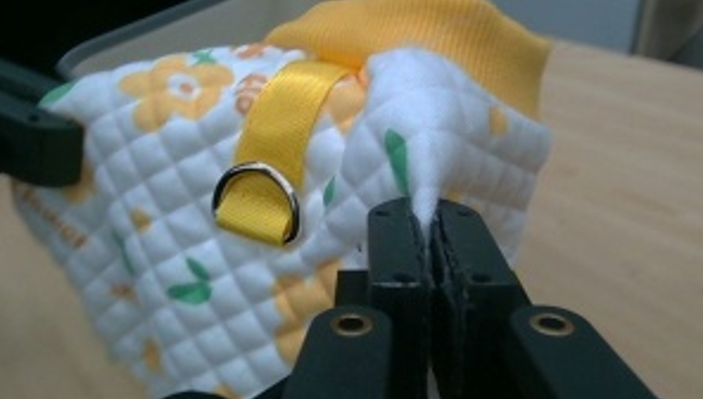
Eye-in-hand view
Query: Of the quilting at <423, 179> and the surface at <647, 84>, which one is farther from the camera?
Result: the surface at <647, 84>
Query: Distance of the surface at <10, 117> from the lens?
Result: ~141mm
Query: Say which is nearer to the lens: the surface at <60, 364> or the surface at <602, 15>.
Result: the surface at <60, 364>
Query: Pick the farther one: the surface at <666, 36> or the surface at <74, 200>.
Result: the surface at <666, 36>
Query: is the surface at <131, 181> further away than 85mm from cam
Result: yes
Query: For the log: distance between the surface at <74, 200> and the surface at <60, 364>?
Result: ~177mm
